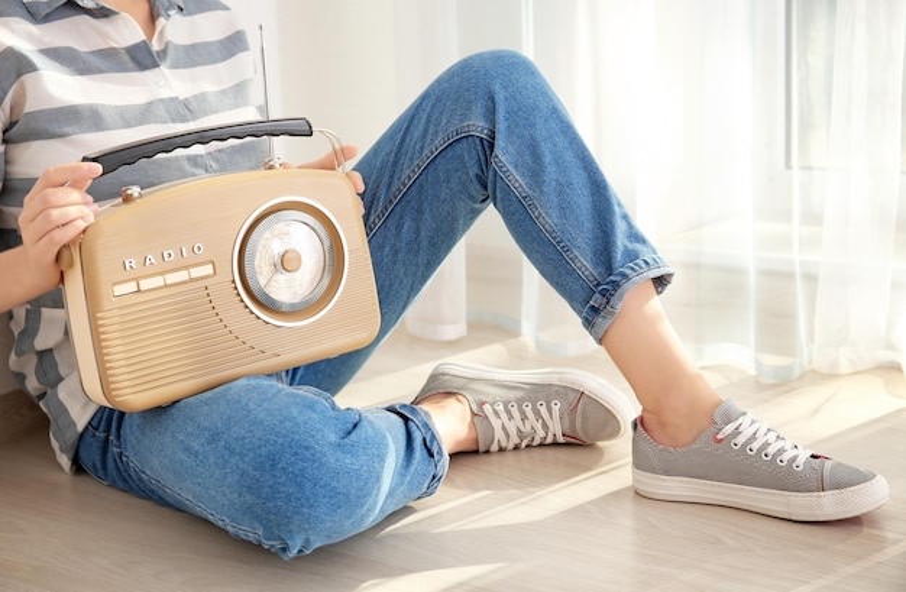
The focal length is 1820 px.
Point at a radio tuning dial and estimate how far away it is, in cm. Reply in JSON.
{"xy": [287, 261], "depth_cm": 168.5}
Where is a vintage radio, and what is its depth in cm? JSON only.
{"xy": [216, 275], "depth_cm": 164.9}
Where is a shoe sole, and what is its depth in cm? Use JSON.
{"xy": [766, 498], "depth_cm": 175.0}
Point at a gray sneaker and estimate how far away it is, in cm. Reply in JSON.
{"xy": [751, 474], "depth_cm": 175.5}
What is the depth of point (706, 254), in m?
2.320
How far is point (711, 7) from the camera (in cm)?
226.0
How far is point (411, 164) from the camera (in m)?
1.847
